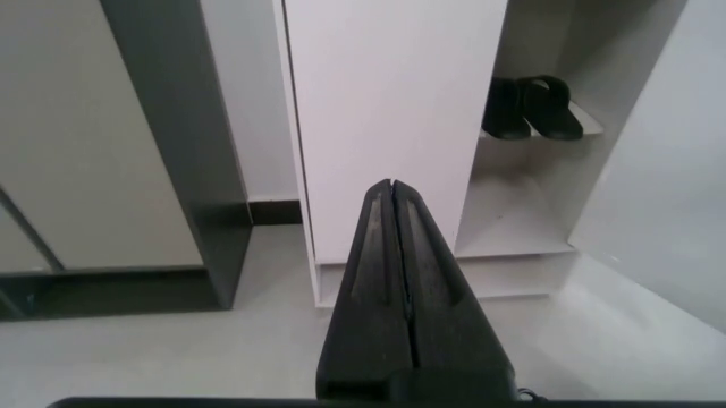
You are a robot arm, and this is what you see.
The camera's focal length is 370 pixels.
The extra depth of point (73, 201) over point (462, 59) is 9.7 centimetres.
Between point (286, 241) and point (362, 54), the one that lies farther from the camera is point (286, 241).
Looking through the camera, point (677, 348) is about 64.2 centimetres away.
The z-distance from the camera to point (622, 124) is 50.5 centimetres.
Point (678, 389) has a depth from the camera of 59.4 centimetres.
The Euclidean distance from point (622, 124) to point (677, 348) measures 43.0 centimetres.
